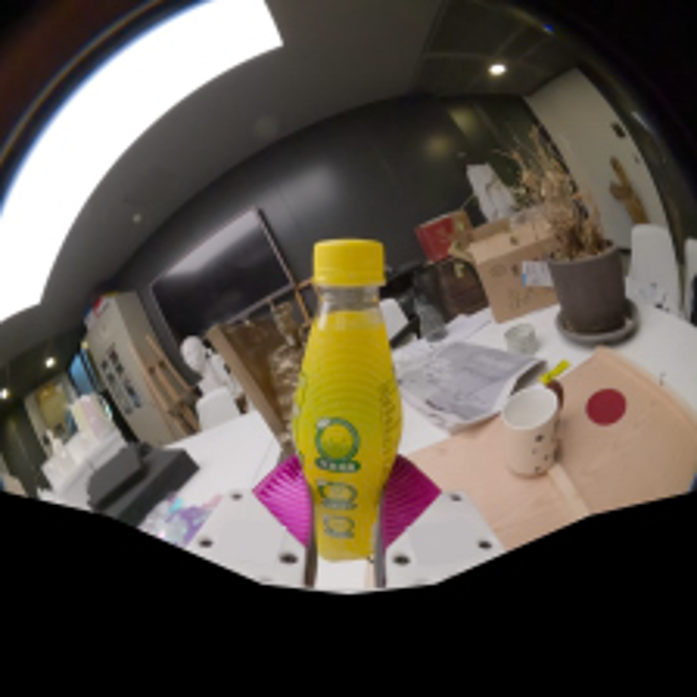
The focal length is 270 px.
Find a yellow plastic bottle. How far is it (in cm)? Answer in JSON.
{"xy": [346, 406], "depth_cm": 9.7}
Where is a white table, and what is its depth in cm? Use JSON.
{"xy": [234, 462], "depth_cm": 80.1}
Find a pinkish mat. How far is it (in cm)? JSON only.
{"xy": [514, 468], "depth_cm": 30.0}
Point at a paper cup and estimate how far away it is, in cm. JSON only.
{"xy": [533, 427], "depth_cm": 25.7}
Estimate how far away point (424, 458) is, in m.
0.459
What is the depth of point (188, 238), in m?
2.323
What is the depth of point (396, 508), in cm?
9.3
